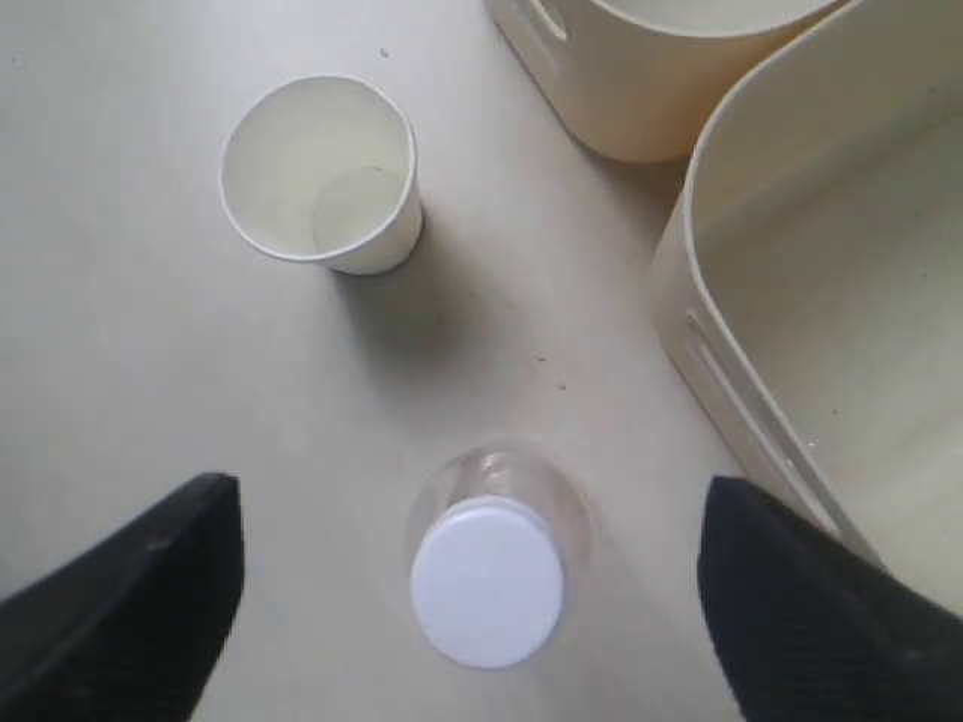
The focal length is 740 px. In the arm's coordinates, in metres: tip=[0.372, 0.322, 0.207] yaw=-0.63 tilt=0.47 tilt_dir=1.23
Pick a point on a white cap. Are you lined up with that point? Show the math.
White cap: pixel (485, 581)
Where the gripper would land: (534, 445)
Offset right in the image ≈ -0.006 m
Offset up in the image ≈ -0.024 m
Image right, in the arm's axes = (cos(yaw), sin(yaw)) = (cos(-0.63), sin(-0.63)) = (0.808, -0.589)
Image up, in the arm's axes = (-sin(yaw), cos(yaw)) = (0.589, 0.808)
Move = offset right × image right + offset up × image up = -0.006 × (0.808, -0.589) + (-0.024) × (0.589, 0.808) = (-0.019, -0.016) m
Target = tip + move = (0.372, 0.322) + (-0.019, -0.016) = (0.353, 0.306) m
Length of the move = √((-0.019)² + (-0.016)²) = 0.025 m
Lined up (within 0.02 m)? 0.025 ≥ 0.02, so no
